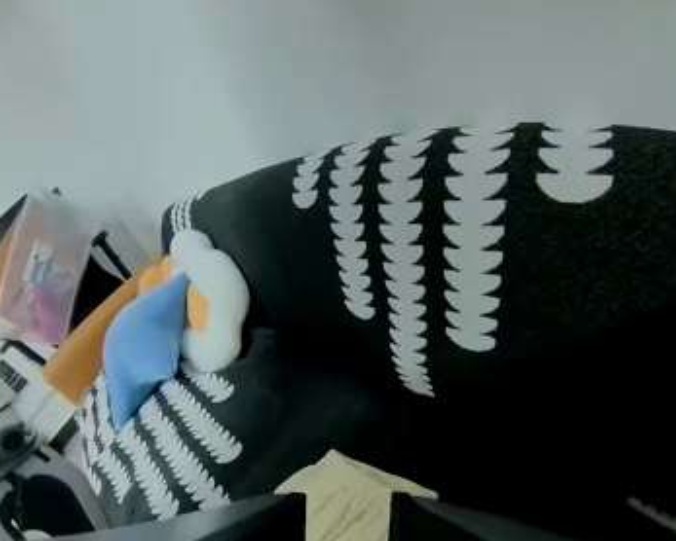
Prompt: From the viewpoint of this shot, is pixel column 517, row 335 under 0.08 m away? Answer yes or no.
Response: no

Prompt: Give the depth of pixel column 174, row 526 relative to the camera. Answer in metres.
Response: 0.050 m

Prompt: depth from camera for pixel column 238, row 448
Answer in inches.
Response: 14.5 in

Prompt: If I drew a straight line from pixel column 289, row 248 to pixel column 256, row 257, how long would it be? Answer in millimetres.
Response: 102 mm

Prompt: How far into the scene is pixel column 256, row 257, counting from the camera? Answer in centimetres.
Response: 47.8 cm

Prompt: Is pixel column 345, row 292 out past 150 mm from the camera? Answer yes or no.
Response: yes

